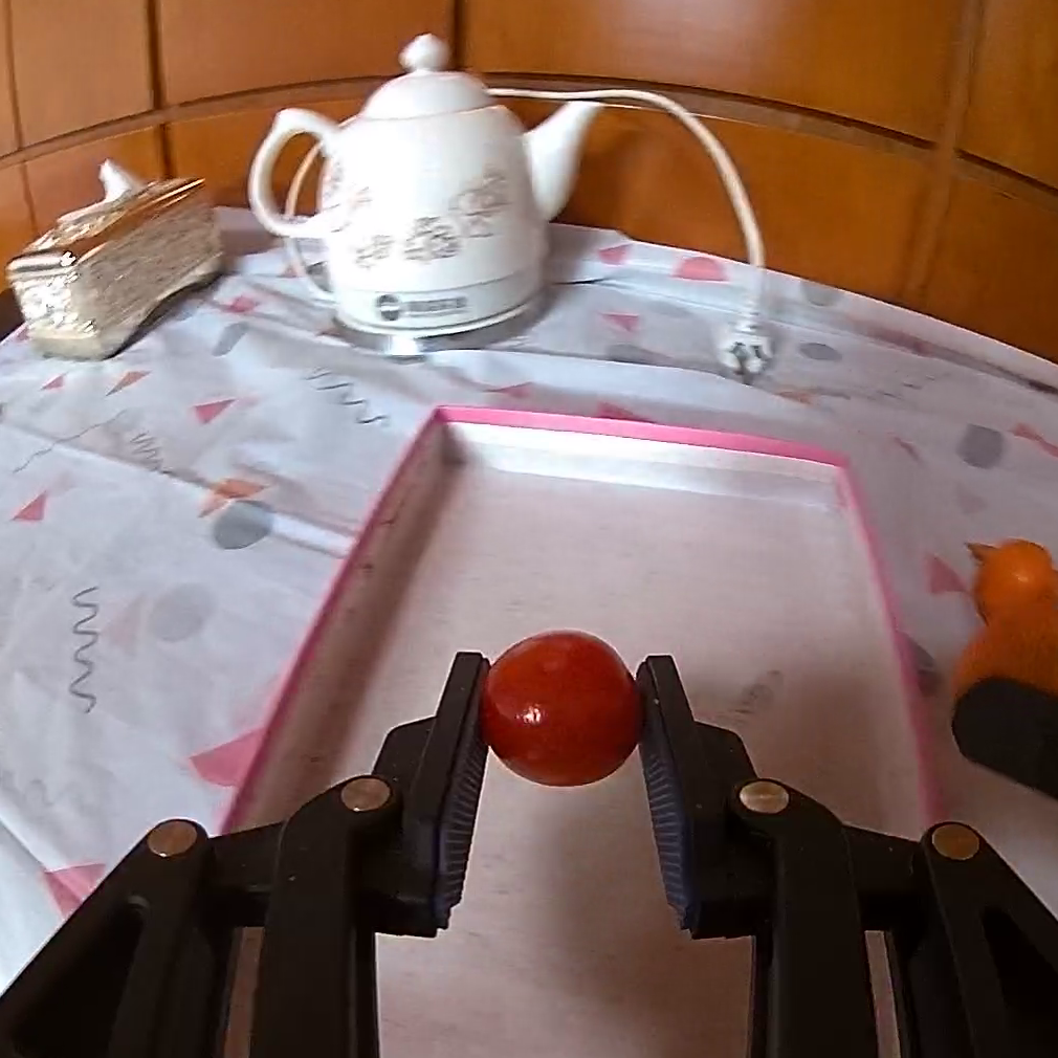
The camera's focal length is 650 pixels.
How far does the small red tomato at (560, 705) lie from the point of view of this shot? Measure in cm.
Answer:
10.0 centimetres
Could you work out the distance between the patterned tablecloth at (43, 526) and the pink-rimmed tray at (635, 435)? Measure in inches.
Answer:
12.0 inches
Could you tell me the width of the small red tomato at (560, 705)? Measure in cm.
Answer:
2.7 centimetres
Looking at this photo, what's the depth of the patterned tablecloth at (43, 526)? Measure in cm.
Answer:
25.7 centimetres
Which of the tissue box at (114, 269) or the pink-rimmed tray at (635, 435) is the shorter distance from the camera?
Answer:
the pink-rimmed tray
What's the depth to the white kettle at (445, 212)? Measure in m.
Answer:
0.333 metres
